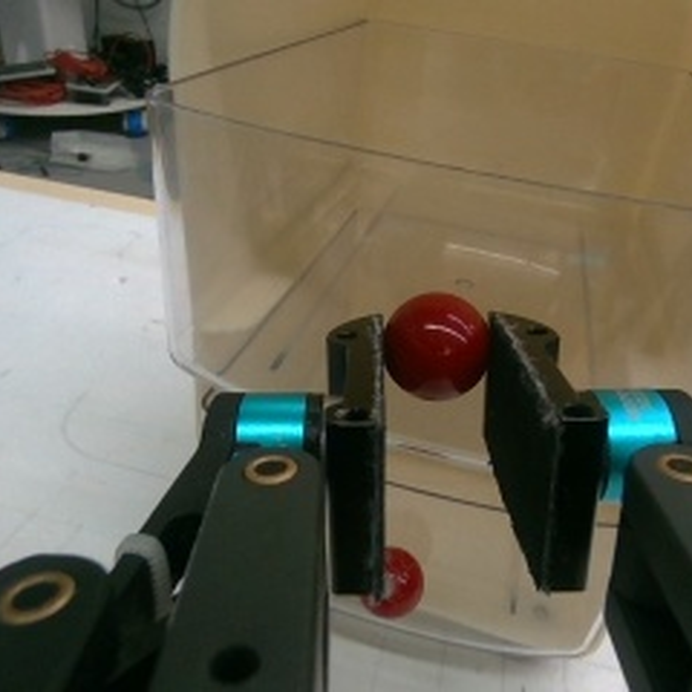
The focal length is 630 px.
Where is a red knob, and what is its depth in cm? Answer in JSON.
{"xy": [433, 344], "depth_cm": 11.4}
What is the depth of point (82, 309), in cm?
34.6
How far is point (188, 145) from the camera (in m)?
0.130
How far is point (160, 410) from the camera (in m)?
0.281
